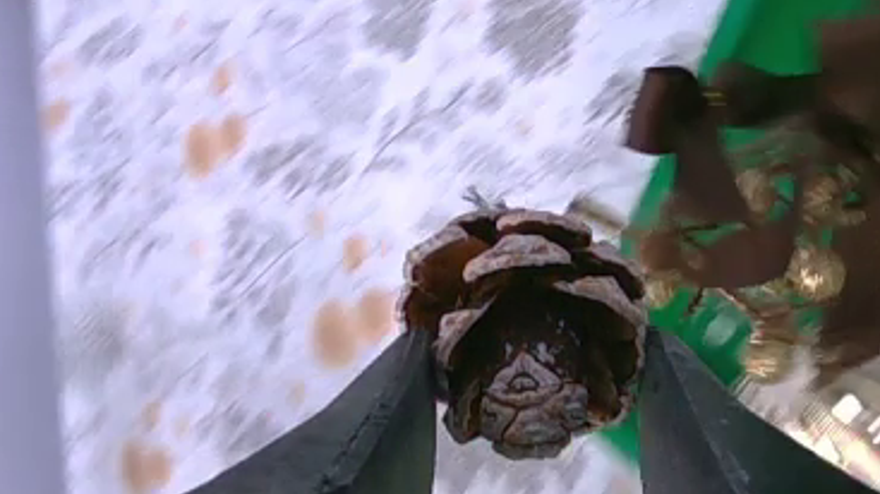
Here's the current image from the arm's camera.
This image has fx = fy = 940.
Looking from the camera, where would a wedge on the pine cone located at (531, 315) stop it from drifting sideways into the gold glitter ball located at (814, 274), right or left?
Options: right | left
right
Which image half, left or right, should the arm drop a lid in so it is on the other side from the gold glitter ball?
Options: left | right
left
